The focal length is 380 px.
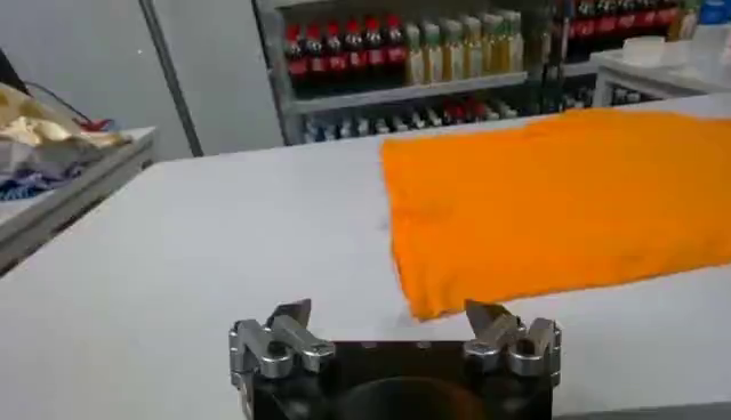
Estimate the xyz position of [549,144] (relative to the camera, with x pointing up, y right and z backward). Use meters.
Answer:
(0.116, 0.301, -0.616)

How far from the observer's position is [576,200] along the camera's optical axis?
45.5cm

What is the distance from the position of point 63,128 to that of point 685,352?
1.11 metres

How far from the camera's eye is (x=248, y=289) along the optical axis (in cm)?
38.9

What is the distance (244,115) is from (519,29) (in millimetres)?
1396

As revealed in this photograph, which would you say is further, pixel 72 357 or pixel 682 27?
pixel 682 27

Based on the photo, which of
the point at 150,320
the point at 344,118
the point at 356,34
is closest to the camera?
the point at 150,320

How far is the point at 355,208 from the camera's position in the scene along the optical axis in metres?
0.51

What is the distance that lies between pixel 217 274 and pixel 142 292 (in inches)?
3.17

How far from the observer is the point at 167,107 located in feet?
6.58

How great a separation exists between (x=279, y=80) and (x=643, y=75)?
1112 mm

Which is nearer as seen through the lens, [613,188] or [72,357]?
[72,357]

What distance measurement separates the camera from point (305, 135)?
1573 mm

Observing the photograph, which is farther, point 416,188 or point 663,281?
point 416,188

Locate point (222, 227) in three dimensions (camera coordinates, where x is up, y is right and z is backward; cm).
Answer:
(-1.8, -19.7, -51.2)

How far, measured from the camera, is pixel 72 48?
6.118 feet

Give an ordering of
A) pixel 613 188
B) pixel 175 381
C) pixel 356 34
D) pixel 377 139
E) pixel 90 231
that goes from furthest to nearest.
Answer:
1. pixel 356 34
2. pixel 377 139
3. pixel 90 231
4. pixel 613 188
5. pixel 175 381

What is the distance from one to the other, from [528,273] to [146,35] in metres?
2.15

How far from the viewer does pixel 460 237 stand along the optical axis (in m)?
0.41

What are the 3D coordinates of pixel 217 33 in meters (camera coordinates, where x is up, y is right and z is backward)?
(0.894, -0.736, -1.847)

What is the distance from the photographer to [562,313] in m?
0.31

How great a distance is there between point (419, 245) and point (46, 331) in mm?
384

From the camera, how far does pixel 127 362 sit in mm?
320
